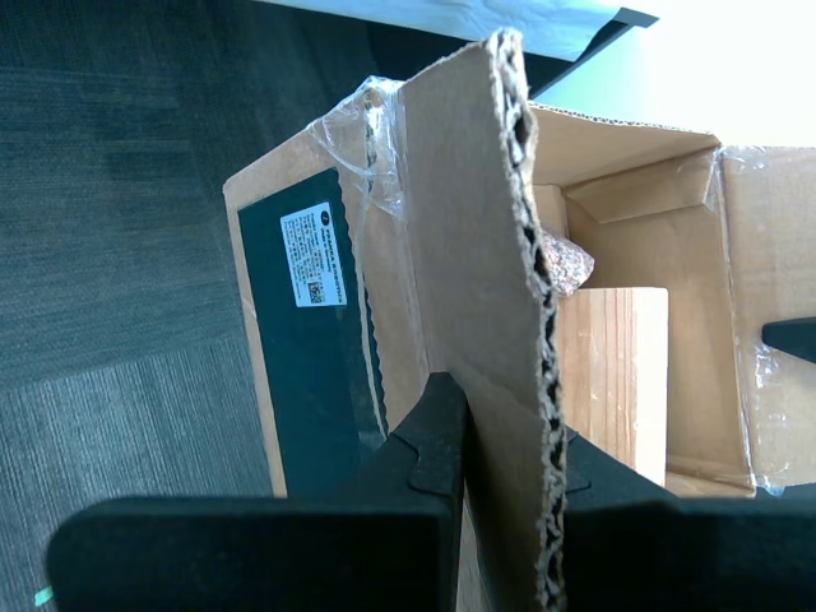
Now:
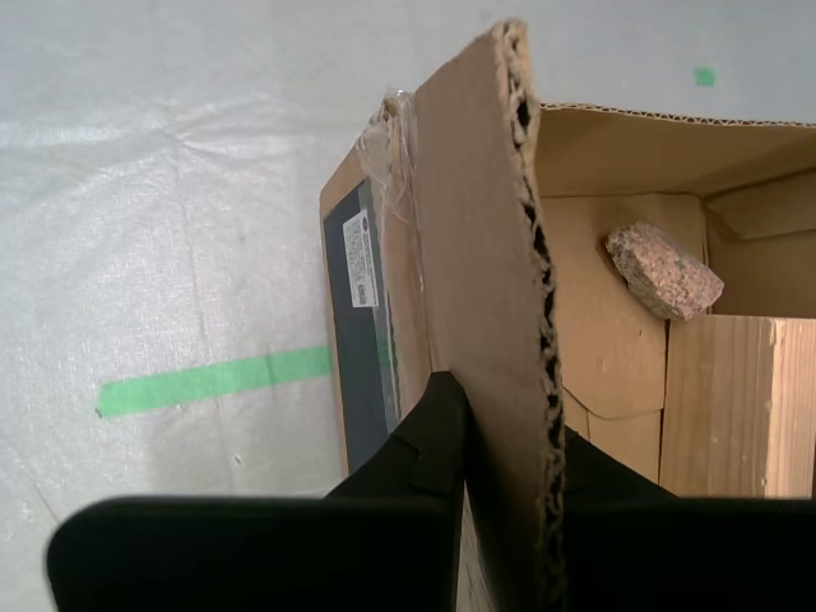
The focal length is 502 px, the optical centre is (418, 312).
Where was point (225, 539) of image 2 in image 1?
on the gripper
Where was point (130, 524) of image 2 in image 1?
on the gripper
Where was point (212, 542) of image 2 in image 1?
on the gripper
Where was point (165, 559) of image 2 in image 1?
on the gripper
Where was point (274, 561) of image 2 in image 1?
on the gripper
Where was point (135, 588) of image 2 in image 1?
on the gripper
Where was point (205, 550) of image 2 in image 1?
on the gripper
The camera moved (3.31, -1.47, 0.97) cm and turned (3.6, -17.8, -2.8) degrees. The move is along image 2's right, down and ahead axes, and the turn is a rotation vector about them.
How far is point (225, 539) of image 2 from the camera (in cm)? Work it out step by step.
Same point in image 1: it moves with the camera, so can't triangulate
Depth ≈ 3.3 cm
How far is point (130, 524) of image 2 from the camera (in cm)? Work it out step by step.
Same point in image 1: it moves with the camera, so can't triangulate
Depth ≈ 3.3 cm
